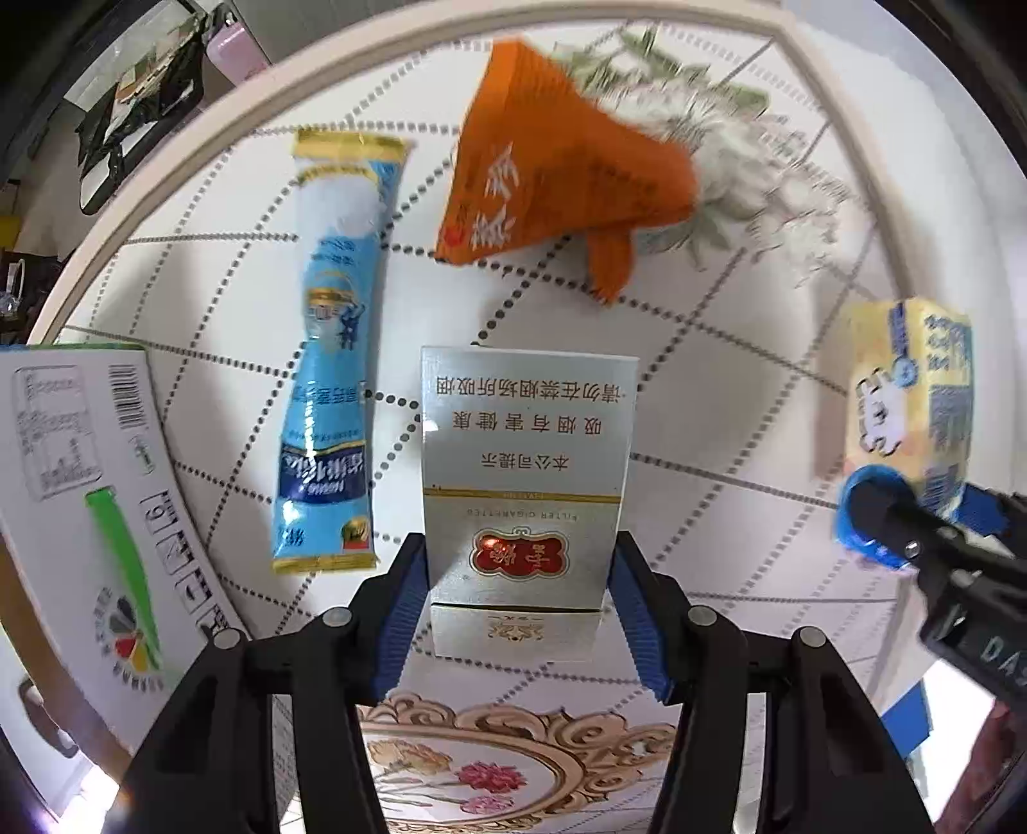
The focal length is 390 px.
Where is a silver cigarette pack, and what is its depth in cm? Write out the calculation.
Location: (524, 475)
Opposite edges: (423, 501), (620, 513)
Size in pixels = √((620 - 423)² + (513 - 501)²) = 197 px
Actual size ≈ 5.2 cm
Distance = focal length · actual size / size in pixels = 390 · 5.2 / 197 = 10.3 cm
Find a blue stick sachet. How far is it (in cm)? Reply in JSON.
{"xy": [331, 360], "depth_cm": 10.9}
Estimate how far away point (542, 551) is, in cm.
10.4
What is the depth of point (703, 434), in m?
0.124
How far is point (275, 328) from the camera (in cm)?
11.4
